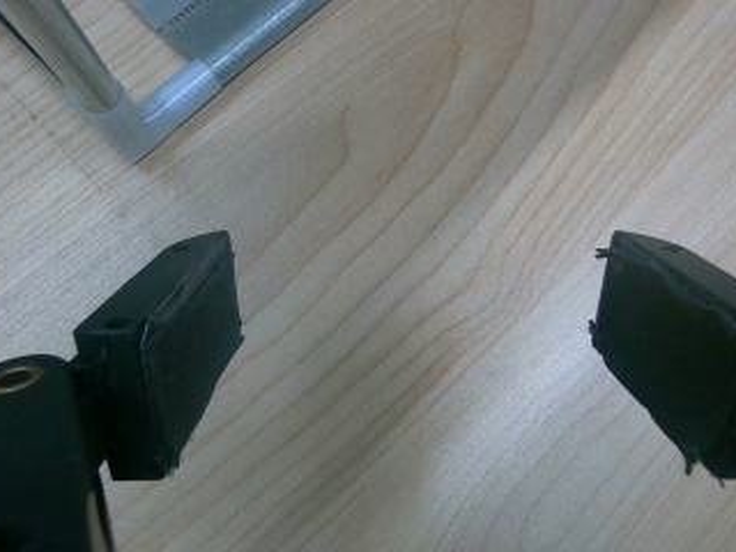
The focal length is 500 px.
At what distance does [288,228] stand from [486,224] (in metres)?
0.060

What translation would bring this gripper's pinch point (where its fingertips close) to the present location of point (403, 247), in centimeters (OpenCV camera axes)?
(0.3, -0.4, 4.3)

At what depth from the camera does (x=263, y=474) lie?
13.5 cm

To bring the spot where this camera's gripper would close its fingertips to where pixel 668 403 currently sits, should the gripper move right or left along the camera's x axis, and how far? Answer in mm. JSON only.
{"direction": "right", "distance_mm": 41}

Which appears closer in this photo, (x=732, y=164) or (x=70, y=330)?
(x=70, y=330)

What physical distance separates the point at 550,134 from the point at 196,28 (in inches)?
4.69

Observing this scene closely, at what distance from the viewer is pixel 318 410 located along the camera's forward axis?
0.457ft

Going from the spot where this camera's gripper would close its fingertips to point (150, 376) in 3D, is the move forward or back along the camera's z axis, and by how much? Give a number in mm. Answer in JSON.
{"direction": "back", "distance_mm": 37}

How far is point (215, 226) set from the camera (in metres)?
0.148

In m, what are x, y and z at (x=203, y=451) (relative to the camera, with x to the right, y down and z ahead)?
(-0.044, 0.047, 0.135)

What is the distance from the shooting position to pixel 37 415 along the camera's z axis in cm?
6.2

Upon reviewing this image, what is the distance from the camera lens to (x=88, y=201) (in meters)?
0.147

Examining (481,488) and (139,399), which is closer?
(139,399)

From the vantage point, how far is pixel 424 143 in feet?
0.518

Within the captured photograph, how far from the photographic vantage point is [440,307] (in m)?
0.148

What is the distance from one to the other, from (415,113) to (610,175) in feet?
0.220

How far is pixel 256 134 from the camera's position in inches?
6.10

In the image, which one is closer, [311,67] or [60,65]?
[60,65]

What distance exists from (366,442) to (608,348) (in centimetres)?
7.1

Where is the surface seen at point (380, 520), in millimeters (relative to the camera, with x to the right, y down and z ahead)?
(4, 66, 134)

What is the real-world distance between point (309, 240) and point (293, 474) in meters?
0.066

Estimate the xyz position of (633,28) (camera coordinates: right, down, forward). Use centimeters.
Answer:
(9.4, -8.8, 17.3)

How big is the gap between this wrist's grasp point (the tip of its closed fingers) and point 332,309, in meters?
0.045

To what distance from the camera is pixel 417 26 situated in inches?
6.56

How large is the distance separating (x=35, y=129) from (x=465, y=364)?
145 mm

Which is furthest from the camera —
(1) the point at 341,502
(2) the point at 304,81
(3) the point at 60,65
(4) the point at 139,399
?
(2) the point at 304,81

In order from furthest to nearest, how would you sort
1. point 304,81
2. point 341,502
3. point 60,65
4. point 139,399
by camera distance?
point 304,81 > point 341,502 > point 60,65 > point 139,399
